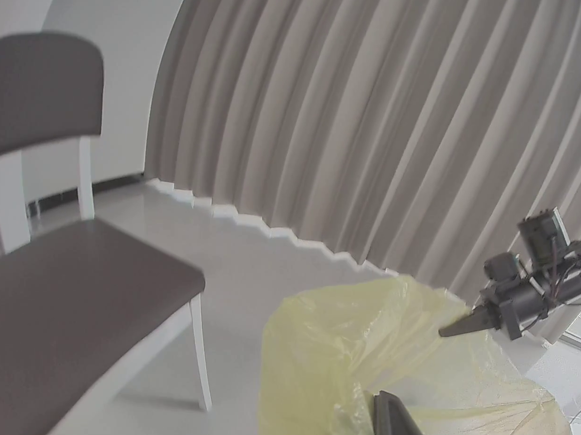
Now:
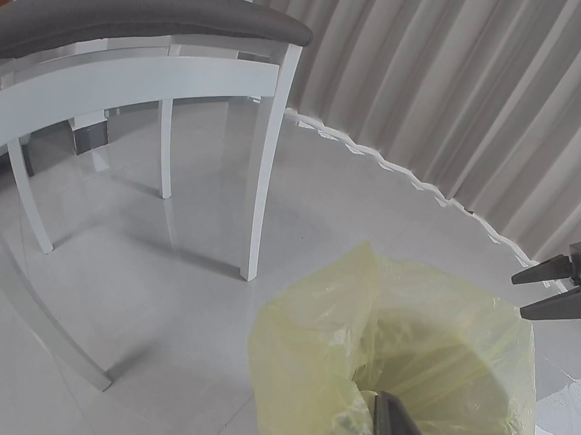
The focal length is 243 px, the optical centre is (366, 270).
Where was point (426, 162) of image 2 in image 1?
[335, 234]
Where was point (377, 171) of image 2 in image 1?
[292, 254]
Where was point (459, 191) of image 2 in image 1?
[369, 254]
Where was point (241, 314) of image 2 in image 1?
out of view
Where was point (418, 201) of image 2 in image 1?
[333, 276]
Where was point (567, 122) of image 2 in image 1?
[453, 176]
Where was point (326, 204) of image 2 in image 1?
[251, 313]
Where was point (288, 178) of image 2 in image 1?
[214, 291]
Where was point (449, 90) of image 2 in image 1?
[344, 167]
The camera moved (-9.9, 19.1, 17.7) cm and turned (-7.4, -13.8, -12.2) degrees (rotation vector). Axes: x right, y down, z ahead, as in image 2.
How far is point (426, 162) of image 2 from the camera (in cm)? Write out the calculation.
Same point in image 1: (335, 234)
Lens distortion: too large to triangulate
Depth by eye ~ 124.3 cm
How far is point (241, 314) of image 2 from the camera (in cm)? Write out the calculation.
Same point in image 1: out of view, so can't triangulate
Depth by eye ~ 42.0 cm
